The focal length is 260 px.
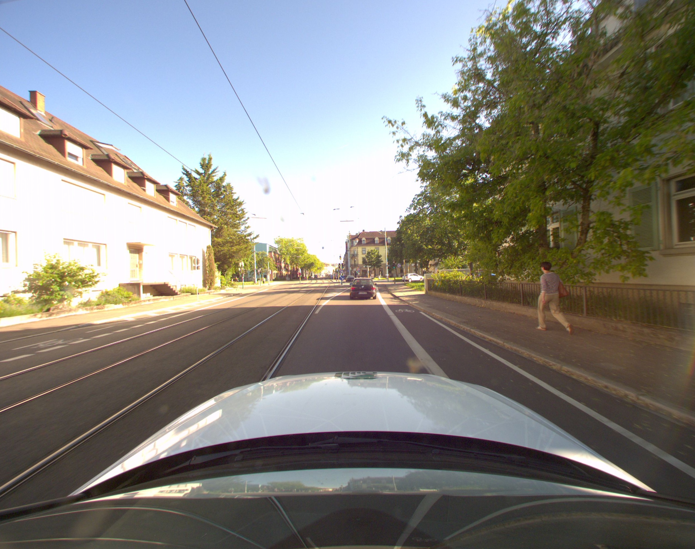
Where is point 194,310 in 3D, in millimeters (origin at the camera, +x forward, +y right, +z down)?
(13356, -8107, 1913)

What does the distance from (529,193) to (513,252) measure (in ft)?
12.7

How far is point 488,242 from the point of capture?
338 inches

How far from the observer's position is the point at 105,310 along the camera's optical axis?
45.7ft

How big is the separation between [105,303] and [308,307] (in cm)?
1145

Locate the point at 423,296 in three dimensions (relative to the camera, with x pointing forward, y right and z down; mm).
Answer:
(16120, 4425, 1461)

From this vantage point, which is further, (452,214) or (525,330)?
(452,214)

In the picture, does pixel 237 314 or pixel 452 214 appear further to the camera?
pixel 237 314

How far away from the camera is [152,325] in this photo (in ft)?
30.1

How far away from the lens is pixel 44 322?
10.5 meters

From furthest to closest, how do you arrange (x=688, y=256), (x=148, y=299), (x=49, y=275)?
(x=148, y=299) → (x=49, y=275) → (x=688, y=256)

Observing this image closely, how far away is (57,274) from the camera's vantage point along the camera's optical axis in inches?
501

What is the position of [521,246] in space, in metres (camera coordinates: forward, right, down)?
(8.29, 5.39, -0.83)

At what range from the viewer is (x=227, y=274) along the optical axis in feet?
118

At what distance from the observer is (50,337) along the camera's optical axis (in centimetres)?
815

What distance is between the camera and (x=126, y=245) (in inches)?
705

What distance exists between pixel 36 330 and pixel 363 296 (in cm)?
1373

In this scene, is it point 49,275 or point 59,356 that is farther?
point 49,275

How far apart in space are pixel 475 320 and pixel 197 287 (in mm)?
24214

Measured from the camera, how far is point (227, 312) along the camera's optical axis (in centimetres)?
1157

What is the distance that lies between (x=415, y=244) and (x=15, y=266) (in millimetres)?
25014

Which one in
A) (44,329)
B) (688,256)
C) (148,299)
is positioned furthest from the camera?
(148,299)

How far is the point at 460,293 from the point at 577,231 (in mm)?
7093
